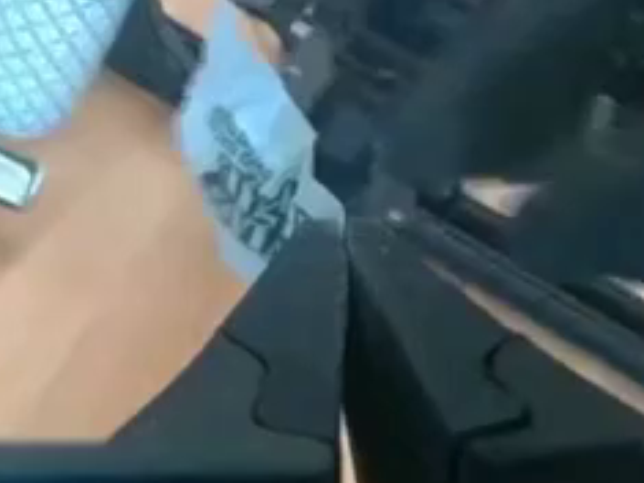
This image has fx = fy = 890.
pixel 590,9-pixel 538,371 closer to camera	pixel 538,371
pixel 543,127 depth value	16.3 cm
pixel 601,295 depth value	66.1 cm
